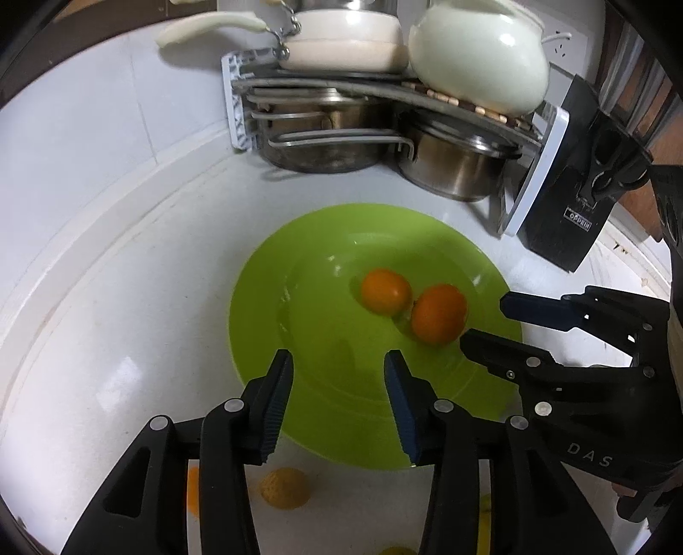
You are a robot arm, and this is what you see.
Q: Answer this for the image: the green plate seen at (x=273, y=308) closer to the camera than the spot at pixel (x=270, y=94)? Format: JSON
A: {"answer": true}
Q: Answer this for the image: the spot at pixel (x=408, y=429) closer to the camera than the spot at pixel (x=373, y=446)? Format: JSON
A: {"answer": true}
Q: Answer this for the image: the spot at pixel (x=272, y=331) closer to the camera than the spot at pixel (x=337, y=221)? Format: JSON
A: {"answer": true}
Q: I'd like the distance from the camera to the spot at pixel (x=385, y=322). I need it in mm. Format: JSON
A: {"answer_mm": 186}
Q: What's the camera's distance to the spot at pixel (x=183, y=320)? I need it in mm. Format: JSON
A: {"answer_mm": 182}
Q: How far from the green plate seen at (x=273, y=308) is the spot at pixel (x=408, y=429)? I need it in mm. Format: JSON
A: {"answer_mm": 130}
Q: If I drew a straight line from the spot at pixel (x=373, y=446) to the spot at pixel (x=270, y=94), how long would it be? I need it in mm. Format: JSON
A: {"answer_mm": 332}
